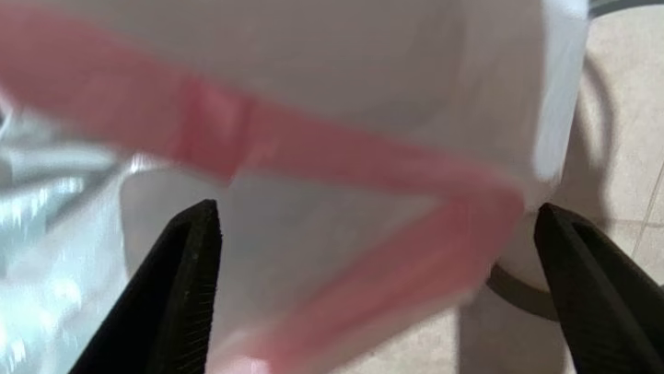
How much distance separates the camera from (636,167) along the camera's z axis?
420 mm

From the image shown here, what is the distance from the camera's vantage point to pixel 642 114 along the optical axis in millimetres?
405

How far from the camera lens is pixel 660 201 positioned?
0.430 metres

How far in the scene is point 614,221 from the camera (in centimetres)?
43.8

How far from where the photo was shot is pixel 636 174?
422 mm

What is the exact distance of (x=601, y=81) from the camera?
0.398 metres

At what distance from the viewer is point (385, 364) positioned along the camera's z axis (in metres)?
0.500
